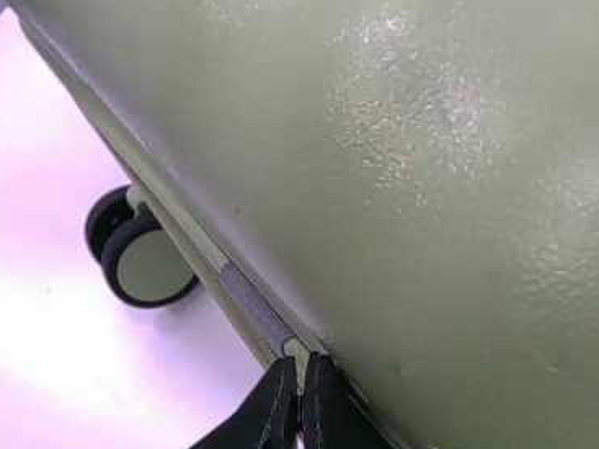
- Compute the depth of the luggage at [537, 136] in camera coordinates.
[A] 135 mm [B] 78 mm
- [B] 78 mm
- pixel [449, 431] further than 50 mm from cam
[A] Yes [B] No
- [A] Yes
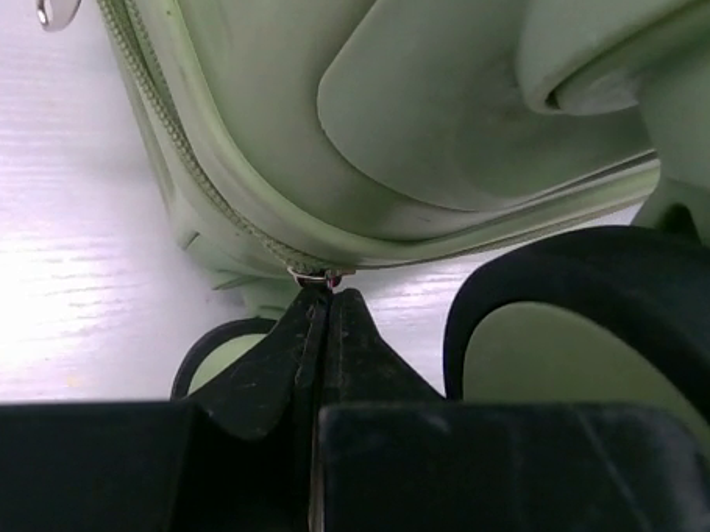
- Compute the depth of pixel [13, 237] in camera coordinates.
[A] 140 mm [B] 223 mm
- [B] 223 mm
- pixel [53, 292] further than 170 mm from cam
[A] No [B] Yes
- [B] Yes
